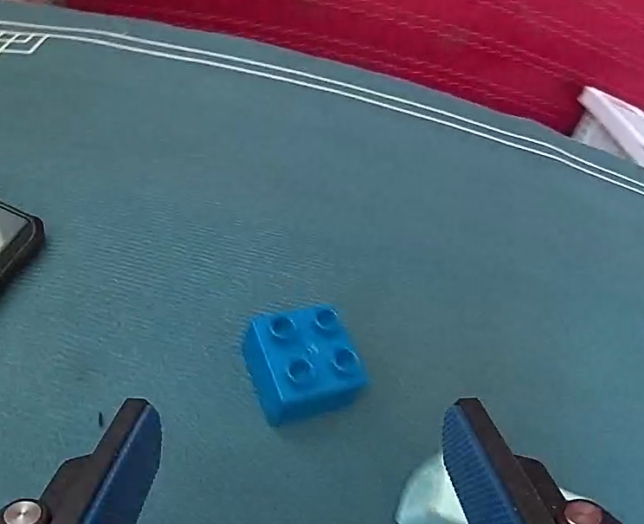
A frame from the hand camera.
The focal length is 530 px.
Question: How far off is the point at (296, 184) from whoever took this picture? I need it in cm. Number only.
Answer: 25.9

Question: Say how far the point at (289, 151) is from the point at (318, 190). I need it in cm. Number only.
Answer: 3.1

Question: distance from camera to the point at (525, 237)? I need it in cm. Number only.
Answer: 28.7

Question: I'm checking: the point at (289, 151) further than 60cm from the camera?
Answer: nope

